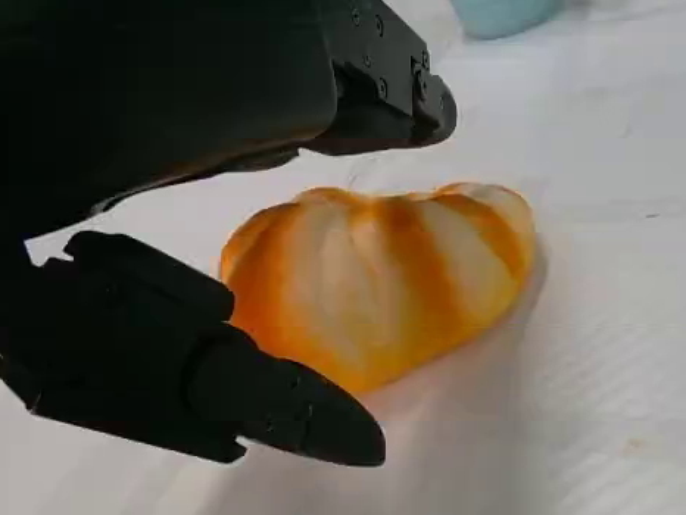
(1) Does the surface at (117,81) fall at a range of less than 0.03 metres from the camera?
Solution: nope
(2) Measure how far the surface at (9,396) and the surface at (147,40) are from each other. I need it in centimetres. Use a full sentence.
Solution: In the real scene, the surface at (9,396) and the surface at (147,40) are separated by 25.1 centimetres, point to point.
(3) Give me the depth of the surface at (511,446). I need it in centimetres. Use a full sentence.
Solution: From the lens, the surface at (511,446) is about 14.7 centimetres away.
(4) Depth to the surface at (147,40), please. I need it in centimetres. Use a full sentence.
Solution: Along the camera's viewing axis, the surface at (147,40) is 6.5 centimetres out.
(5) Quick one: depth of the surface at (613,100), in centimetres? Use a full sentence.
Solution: From the viewpoint of this photo, the surface at (613,100) is 26.7 centimetres away.
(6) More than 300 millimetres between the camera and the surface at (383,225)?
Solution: nope
